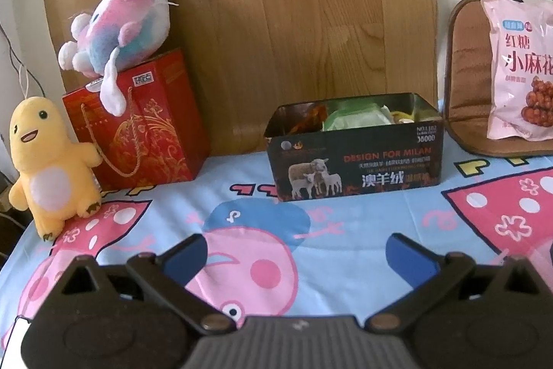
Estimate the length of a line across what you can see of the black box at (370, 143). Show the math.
Actual size ~ 19.4 cm
Opposite edges: (267, 154), (443, 137)
Size in the image = sqrt((443 - 267)**2 + (154 - 137)**2) = 177 px
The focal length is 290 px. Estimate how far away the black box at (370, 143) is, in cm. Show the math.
Depth = focal length * actual size / size in the image = 290 * 19.4 / 177 = 31.8 cm
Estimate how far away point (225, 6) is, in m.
0.379
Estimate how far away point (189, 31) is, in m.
0.401
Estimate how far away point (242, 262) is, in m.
0.263
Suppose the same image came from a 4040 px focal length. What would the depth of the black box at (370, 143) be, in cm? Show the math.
Depth = focal length * actual size / size in the image = 4040 * 19.4 / 177 = 442.8 cm
